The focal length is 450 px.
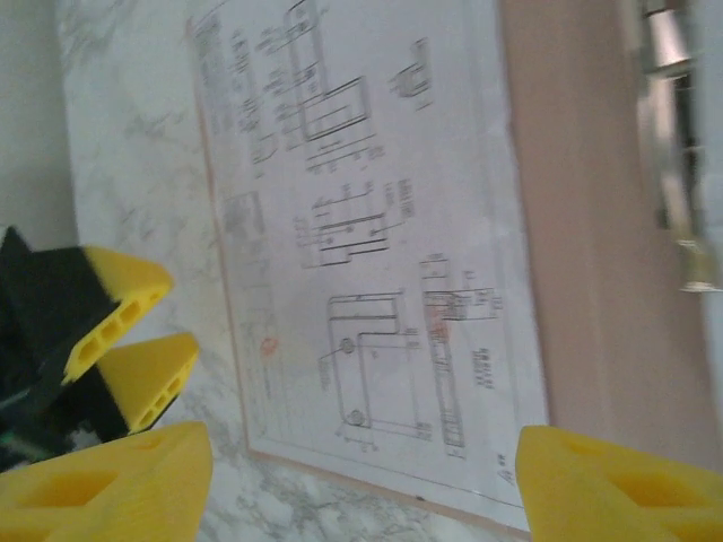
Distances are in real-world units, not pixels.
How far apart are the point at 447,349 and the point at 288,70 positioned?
0.576ft

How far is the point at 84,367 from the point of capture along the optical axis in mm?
191

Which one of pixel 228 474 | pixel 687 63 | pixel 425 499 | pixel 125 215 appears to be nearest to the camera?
pixel 687 63

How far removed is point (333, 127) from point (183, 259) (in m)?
0.181

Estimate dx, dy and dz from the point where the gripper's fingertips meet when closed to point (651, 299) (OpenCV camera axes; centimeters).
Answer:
(9.7, -2.8, 5.6)

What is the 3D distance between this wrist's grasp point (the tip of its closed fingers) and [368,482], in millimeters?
170

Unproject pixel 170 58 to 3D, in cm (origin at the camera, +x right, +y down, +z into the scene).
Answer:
(-14.2, -16.1, 32.7)

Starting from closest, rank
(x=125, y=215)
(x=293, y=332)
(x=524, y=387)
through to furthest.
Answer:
(x=524, y=387) < (x=293, y=332) < (x=125, y=215)

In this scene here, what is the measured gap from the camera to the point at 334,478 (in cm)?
26.2

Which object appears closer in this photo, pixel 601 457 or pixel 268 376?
pixel 601 457

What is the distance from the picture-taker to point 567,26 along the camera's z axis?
0.156m

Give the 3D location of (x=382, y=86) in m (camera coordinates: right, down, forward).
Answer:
(0.010, -0.089, 0.209)

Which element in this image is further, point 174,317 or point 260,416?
point 174,317

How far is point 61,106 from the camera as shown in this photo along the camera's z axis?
1.770ft

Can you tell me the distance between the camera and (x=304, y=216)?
253 mm

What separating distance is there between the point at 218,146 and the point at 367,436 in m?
0.209

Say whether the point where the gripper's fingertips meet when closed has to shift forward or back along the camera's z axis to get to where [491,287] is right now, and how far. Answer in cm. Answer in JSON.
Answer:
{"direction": "forward", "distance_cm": 9.2}

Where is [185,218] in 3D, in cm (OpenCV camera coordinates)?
(-13.4, -4.3, 33.8)

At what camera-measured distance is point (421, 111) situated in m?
0.197

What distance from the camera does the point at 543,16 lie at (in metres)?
0.161

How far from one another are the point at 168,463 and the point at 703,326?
0.515 ft

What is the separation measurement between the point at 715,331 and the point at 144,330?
412mm

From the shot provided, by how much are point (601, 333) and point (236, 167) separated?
0.757ft

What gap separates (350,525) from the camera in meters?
0.258

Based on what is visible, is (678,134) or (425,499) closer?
(678,134)

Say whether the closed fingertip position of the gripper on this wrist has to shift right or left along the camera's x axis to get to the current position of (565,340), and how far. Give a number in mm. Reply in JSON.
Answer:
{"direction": "right", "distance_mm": 77}

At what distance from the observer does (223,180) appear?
0.987ft
